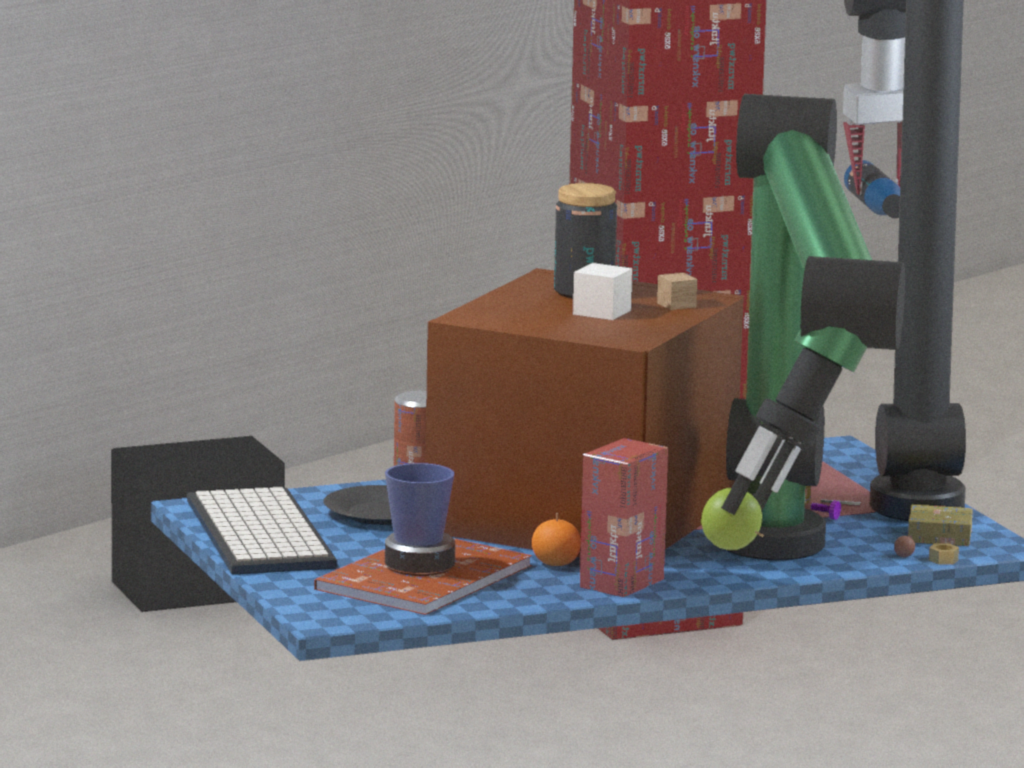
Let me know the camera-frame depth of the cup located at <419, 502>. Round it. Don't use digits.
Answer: Five hundred eight centimetres
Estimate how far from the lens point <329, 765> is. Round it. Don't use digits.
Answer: Six hundred ninety-one centimetres
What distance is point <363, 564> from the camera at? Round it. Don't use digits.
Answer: Five hundred fourteen centimetres
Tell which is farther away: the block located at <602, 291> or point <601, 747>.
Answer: Point <601, 747>
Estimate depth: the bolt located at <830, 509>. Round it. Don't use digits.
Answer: Five hundred thirty-nine centimetres
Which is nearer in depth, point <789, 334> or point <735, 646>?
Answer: Point <789, 334>
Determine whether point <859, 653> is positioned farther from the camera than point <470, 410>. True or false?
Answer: True
